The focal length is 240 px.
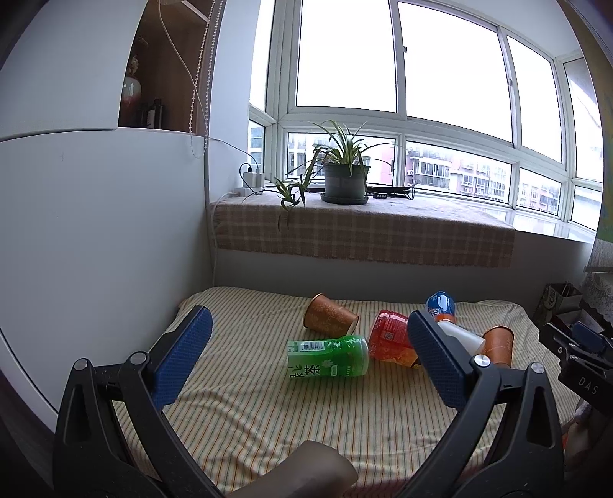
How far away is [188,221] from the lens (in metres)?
0.547

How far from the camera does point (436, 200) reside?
0.938 m

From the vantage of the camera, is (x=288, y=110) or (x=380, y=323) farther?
(x=288, y=110)

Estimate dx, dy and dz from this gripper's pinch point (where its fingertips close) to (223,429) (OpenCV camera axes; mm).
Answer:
(-105, 198, 82)

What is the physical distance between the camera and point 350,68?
1.069 meters

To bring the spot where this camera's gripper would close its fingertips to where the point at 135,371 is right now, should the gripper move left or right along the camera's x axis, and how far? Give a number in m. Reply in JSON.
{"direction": "left", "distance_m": 0.059}

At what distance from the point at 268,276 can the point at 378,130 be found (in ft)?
3.298

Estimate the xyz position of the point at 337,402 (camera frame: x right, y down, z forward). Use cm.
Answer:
(4.1, 21.9, 26.9)

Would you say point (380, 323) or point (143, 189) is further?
point (143, 189)

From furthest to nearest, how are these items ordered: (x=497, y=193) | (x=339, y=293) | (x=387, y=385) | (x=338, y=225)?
(x=497, y=193) → (x=339, y=293) → (x=338, y=225) → (x=387, y=385)

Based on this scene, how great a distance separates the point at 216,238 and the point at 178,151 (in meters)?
0.271

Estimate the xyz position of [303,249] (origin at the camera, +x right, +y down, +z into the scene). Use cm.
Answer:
(-1.0, 1.7, 61.9)

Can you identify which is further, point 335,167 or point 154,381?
point 335,167

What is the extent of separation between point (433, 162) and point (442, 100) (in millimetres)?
414

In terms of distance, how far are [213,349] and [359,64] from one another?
1.475 metres

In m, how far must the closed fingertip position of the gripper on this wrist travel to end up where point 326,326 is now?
0.282

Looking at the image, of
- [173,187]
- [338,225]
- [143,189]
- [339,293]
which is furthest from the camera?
[339,293]

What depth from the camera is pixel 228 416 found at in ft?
0.761

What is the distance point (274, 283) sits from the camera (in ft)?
2.158

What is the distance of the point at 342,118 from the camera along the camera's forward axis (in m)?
1.166

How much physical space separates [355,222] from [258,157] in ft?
2.549

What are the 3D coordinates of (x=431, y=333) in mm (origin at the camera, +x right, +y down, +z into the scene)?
(51, 37, 84)

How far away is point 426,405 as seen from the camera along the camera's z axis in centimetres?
24.5

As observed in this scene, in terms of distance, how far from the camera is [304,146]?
126.6cm

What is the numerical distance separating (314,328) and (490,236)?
0.556 meters

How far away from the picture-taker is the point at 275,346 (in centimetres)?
38.1

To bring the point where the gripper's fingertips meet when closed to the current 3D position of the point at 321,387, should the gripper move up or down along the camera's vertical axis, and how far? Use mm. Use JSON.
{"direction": "down", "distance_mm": 174}
